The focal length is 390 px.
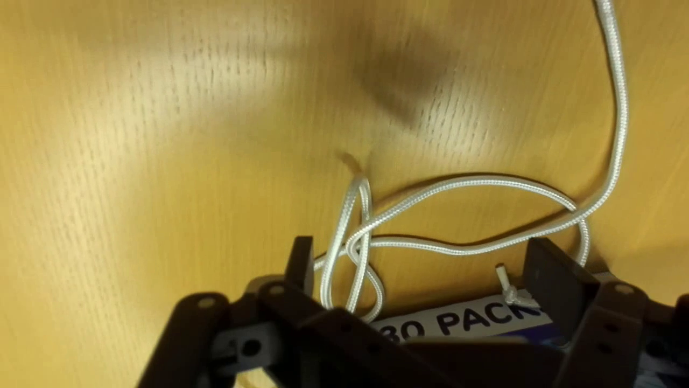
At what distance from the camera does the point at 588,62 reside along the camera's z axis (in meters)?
0.23

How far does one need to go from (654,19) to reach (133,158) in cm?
30.9

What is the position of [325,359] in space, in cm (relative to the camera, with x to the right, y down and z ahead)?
(-0.5, 3.7, 8.9)

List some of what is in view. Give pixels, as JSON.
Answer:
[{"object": "loose rope", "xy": [463, 250]}]

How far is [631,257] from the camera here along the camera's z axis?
0.980ft

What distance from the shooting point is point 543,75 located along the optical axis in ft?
0.75

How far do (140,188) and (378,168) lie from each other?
0.15 meters

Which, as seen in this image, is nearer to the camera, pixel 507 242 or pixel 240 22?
pixel 240 22

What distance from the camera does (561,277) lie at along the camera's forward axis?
0.13m

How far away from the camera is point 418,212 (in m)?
0.27

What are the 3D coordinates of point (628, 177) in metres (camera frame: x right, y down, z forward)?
(0.189, -0.013, 0.265)

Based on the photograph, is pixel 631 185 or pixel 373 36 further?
pixel 631 185

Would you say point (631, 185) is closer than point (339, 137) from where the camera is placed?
No

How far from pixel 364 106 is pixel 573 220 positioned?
16.5cm

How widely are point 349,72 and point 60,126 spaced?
17.0 centimetres

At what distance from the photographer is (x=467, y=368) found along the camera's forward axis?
0.285ft

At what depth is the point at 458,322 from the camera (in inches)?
11.20

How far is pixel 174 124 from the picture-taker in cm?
23.2
